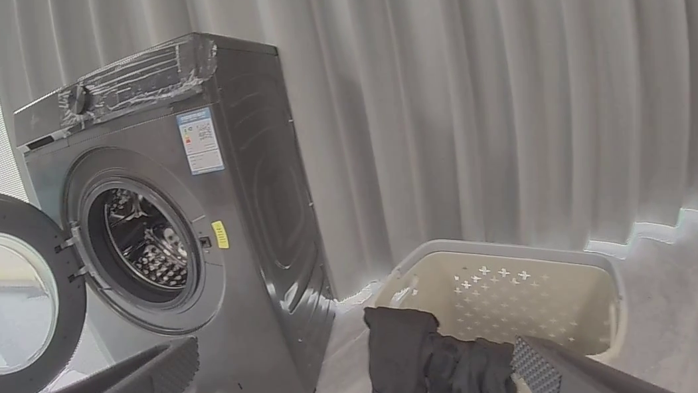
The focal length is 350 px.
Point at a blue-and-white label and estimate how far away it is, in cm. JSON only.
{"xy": [198, 133], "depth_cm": 56.2}
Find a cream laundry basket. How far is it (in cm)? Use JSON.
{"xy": [499, 292], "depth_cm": 64.3}
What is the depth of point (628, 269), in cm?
90.0
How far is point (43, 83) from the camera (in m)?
0.971
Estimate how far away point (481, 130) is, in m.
0.987
